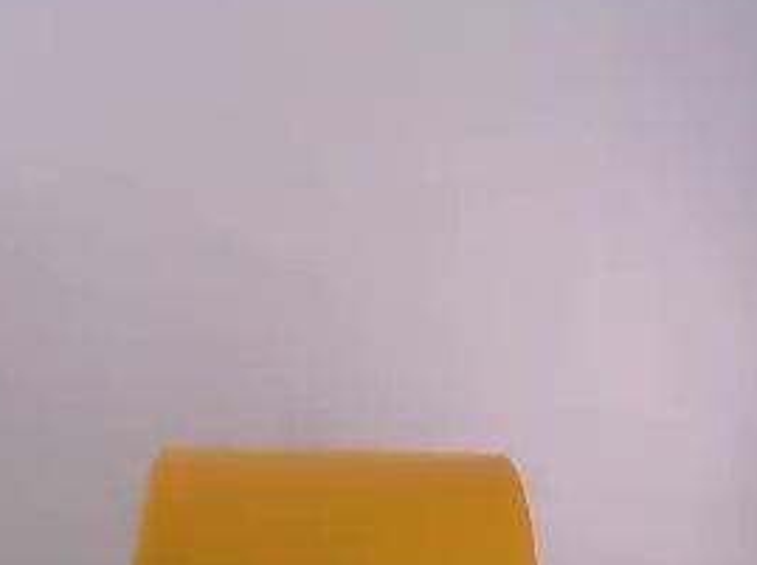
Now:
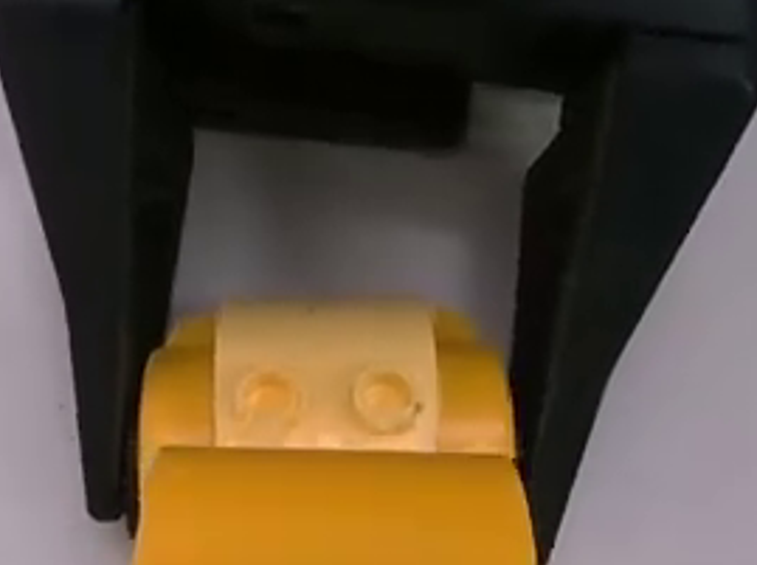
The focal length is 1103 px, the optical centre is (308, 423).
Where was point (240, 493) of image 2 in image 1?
moved
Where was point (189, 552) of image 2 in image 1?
moved
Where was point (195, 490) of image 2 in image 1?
moved
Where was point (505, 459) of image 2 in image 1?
moved
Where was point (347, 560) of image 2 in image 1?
moved
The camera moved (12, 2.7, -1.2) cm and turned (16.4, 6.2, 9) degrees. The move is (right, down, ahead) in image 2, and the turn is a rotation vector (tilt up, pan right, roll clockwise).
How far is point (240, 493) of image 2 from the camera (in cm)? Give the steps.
In image 1: it moved, so can't triangulate
Depth ≈ 9.4 cm
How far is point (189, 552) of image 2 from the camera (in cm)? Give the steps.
In image 1: it moved, so can't triangulate
Depth ≈ 9.0 cm
